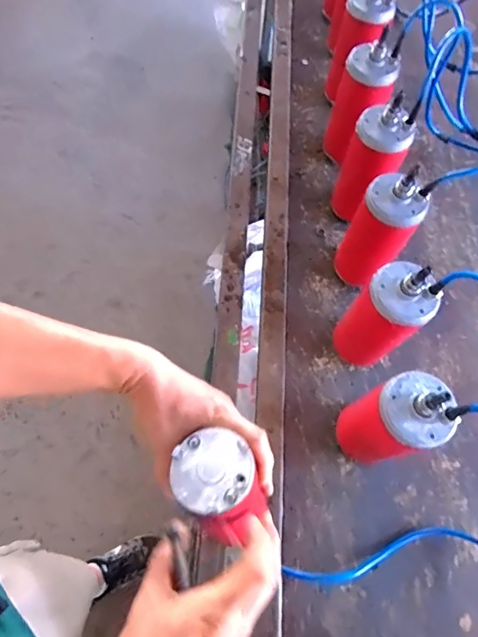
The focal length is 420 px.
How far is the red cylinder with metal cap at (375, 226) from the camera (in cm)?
57.3
